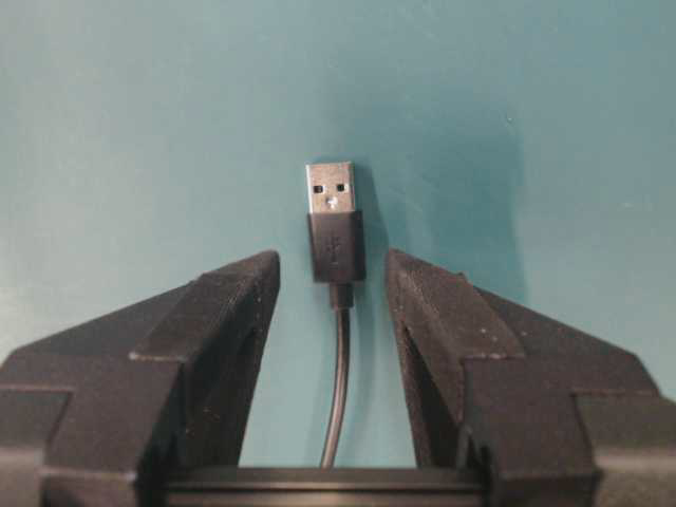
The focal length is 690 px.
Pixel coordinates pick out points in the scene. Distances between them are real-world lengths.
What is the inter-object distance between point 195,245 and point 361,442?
0.231 ft

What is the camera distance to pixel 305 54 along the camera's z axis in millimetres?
175

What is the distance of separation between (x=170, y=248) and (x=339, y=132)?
0.056 metres

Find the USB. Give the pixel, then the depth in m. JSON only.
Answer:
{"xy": [335, 222], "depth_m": 0.167}

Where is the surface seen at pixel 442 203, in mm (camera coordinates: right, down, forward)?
(28, -15, 176)

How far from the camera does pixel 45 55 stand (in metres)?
0.182

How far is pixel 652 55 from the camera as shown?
0.530 feet

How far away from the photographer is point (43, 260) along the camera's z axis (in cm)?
19.4

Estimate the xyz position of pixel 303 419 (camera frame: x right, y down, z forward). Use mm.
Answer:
(-8, 44, 192)

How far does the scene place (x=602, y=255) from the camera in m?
0.172

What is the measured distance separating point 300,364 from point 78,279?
6.7cm

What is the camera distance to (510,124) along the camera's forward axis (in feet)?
0.558

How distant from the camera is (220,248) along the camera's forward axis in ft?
0.610

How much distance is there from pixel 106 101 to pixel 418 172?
86 mm

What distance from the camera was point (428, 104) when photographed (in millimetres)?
173
